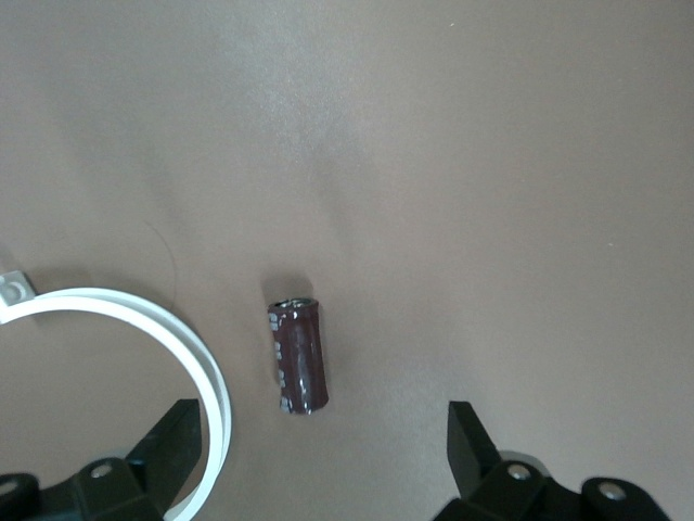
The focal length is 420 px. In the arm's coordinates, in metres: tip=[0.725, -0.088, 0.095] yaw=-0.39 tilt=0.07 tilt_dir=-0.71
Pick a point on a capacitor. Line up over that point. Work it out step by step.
Capacitor: at (298, 357)
Where the gripper would land: (324, 358)
Offset right in the picture ≈ -0.015 m
Offset up in the picture ≈ 0.004 m
Picture right, in the arm's axes = (cos(yaw), sin(yaw)) = (cos(-0.39), sin(-0.39)) = (0.925, -0.380)
Picture up, in the arm's axes = (-sin(yaw), cos(yaw)) = (0.380, 0.925)
Move = offset right × picture right + offset up × picture up = -0.015 × (0.925, -0.380) + 0.004 × (0.380, 0.925) = (-0.012, 0.009) m
New position = tip + move = (0.725, -0.088) + (-0.012, 0.009) = (0.713, -0.079) m
Distance to move = √((-0.012)² + 0.009²) = 0.015 m
Already lined up (within 0.02 m)? 0.015 < 0.02, so yes
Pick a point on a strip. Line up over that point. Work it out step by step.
Strip: at (163, 337)
Where the gripper would land: (324, 358)
Offset right in the picture ≈ -0.089 m
Offset up in the picture ≈ 0.016 m
Picture right, in the arm's axes = (cos(yaw), sin(yaw)) = (cos(-0.39), sin(-0.39)) = (0.925, -0.380)
Picture up, in the arm's axes = (-sin(yaw), cos(yaw)) = (0.380, 0.925)
Move = offset right × picture right + offset up × picture up = -0.089 × (0.925, -0.380) + 0.016 × (0.380, 0.925) = (-0.076, 0.049) m
New position = tip + move = (0.725, -0.088) + (-0.076, 0.049) = (0.649, -0.039) m
Distance to move = √((-0.076)² + 0.049²) = 0.090 m
Already lined up (within 0.02 m)? 0.090 ≥ 0.02, so no
